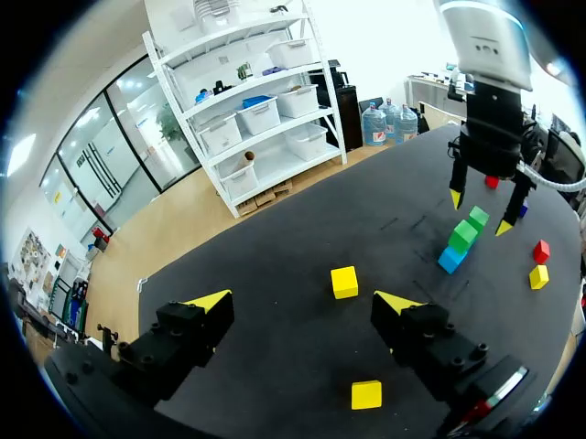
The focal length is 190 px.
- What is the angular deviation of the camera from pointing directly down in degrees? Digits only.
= 47
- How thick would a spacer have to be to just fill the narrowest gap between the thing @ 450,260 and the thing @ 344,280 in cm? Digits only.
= 12.3
